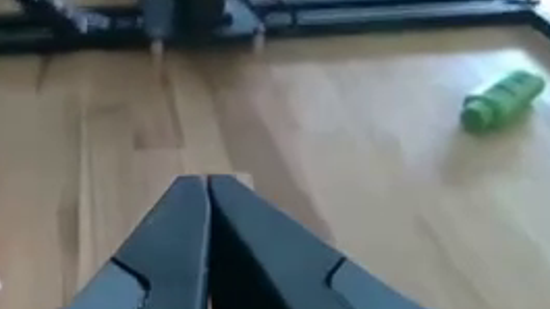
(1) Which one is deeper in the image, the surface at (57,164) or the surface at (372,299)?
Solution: The surface at (57,164).
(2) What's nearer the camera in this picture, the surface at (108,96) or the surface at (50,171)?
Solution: The surface at (50,171).
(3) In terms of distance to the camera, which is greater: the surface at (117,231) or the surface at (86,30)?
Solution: The surface at (86,30).
